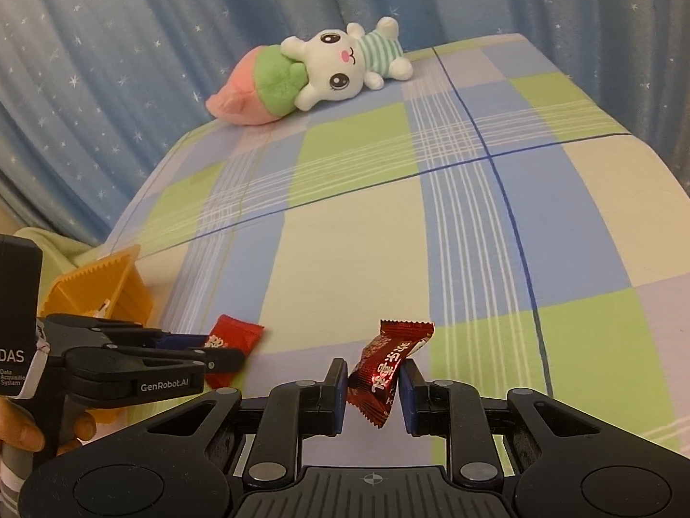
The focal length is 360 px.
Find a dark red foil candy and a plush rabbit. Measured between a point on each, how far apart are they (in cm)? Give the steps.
Dark red foil candy: at (387, 367), depth ≈ 14.0 cm
Plush rabbit: at (316, 77), depth ≈ 48.0 cm
Gap in the image plane ≈ 35.3 cm
Depth gap = 48.0 − 14.0 = 34.0 cm
Straight-line distance = √(gap in the image plane² + depth gap²) = √(35.3² + 34.0²) = 49.0 cm
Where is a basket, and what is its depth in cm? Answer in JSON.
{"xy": [103, 279], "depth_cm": 37.1}
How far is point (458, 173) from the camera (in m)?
0.328
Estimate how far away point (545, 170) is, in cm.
29.2
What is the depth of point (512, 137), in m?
0.333
